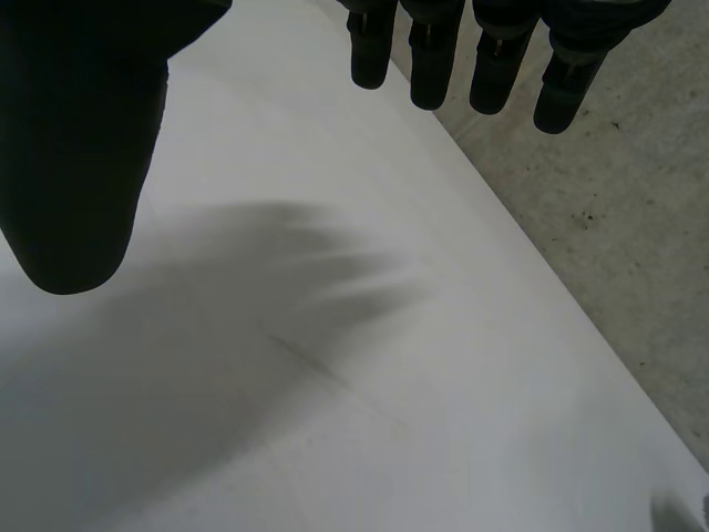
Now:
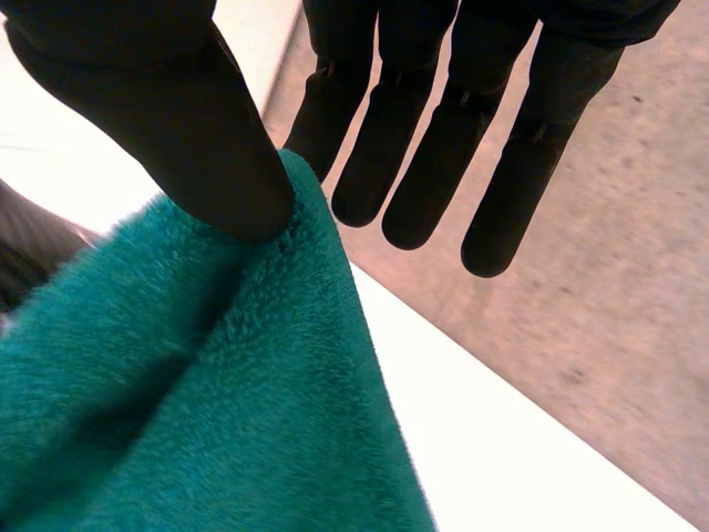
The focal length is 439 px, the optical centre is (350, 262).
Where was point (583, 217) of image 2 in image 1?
[679, 39]
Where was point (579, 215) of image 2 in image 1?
[676, 36]
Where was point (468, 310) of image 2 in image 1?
[495, 128]
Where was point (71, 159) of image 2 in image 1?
out of view
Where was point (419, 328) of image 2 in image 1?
[437, 130]
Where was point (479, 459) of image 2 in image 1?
[475, 242]
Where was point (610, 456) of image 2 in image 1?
[586, 305]
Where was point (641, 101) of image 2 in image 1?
out of view
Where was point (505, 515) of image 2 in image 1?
[492, 290]
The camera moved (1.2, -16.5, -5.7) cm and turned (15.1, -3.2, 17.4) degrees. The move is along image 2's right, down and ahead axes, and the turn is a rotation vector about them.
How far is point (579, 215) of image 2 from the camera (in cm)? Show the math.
In image 1: (676, 36)
Lens distortion: small
With the camera's turn undone = (676, 36) rotated by (-15.1, 3.2, -17.4) degrees = (613, 80)
Parallax in y = 80 - 215 = -135 px
Pixels from centre = 80 - 262 = -182 px
Depth = (focal length · move down - pixels from centre · move ahead) / parallax = (439 · (-16.5) - (-182) · (-5.7)) / (-135) = (-7243.5 - 1037.4) / (-135) = -8280.9 / (-135) = 61.3 cm
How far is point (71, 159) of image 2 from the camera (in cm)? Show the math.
In image 1: out of view, so can't triangulate
Depth by eye ≈ 73.0 cm
